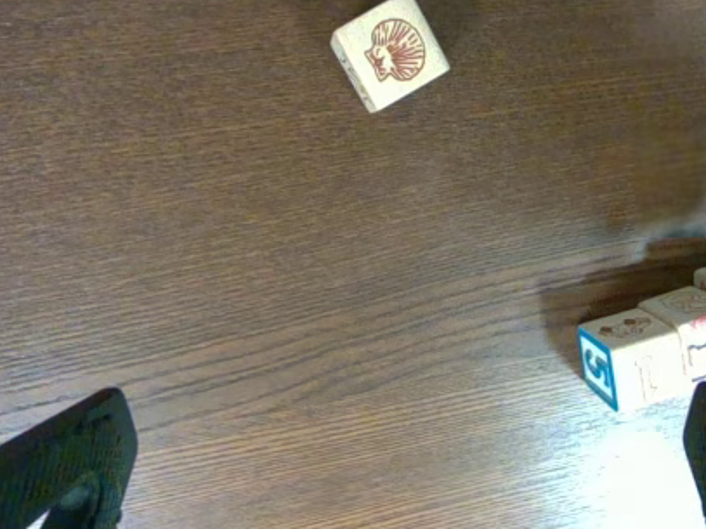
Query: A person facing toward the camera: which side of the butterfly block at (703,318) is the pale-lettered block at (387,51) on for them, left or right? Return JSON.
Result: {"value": "right"}
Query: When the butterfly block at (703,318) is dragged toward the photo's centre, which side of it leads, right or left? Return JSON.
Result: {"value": "left"}
